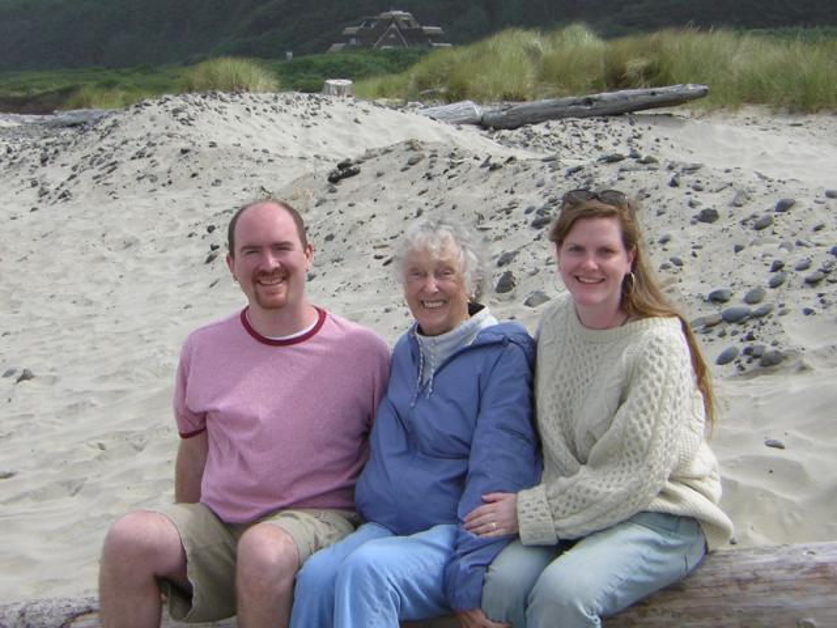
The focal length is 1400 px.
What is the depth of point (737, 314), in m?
6.87
